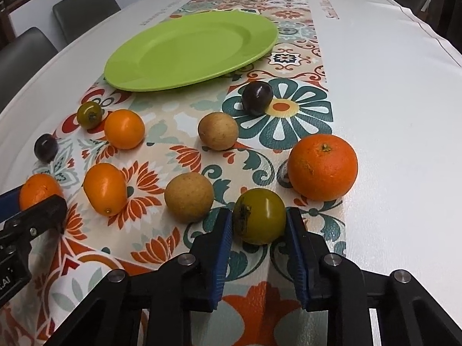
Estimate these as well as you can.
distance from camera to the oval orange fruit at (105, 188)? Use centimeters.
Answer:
Somewhere near 12.1 cm.
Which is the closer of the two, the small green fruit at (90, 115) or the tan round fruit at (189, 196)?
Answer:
The tan round fruit is closest.
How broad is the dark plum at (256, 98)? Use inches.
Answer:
Probably around 1.0 in.
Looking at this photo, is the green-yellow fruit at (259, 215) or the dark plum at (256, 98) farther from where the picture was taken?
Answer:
The dark plum is farther.
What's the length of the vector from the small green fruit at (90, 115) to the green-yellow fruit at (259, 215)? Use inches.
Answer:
I get 7.3 in.
